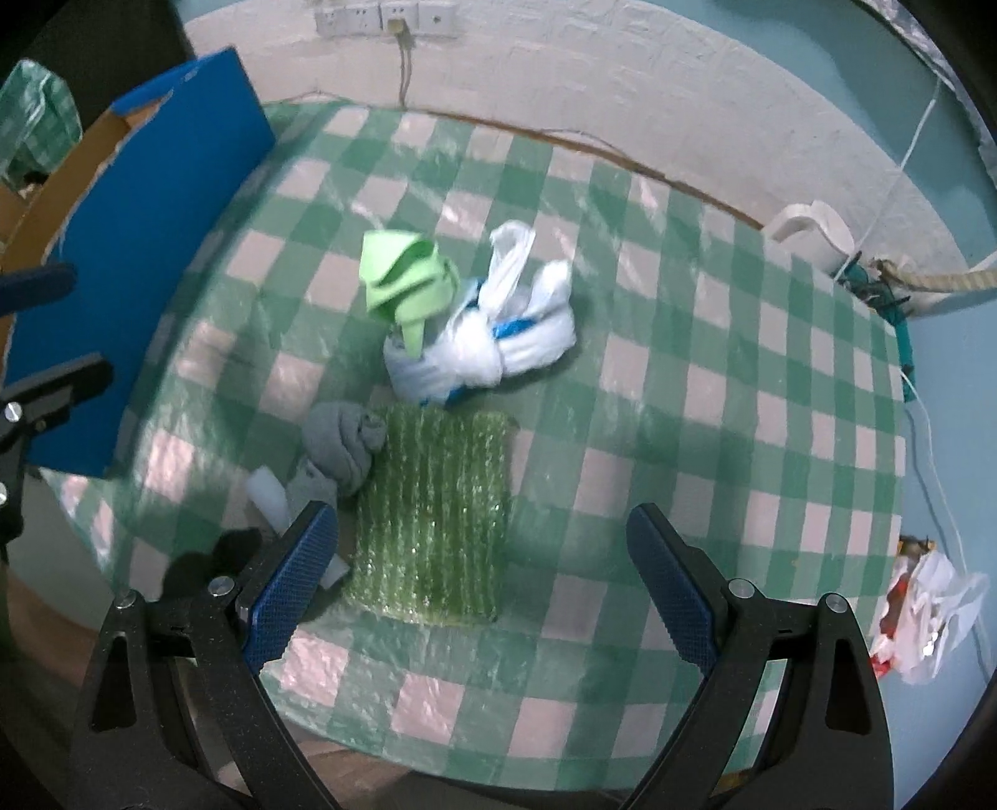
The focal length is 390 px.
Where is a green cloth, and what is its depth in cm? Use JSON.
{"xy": [405, 286], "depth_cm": 15.1}
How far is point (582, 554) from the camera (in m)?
0.185
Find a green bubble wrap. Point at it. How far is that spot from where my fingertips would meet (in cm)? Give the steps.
Where the fingertips would meet: at (485, 509), depth ≈ 12.9 cm
Green bubble wrap: at (436, 517), depth ≈ 17.4 cm
Ahead = object depth − fingertip depth = 17.4 − 12.9 = 4.5 cm
Right of the fingertips ≈ -2.3 cm
Down from the fingertips ≈ 1.7 cm
Total distance = √(ahead² + right² + down²) = √(4.5² + (-2.3)² + 1.7²) = 5.3 cm
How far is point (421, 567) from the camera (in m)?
0.165
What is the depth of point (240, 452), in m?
0.179
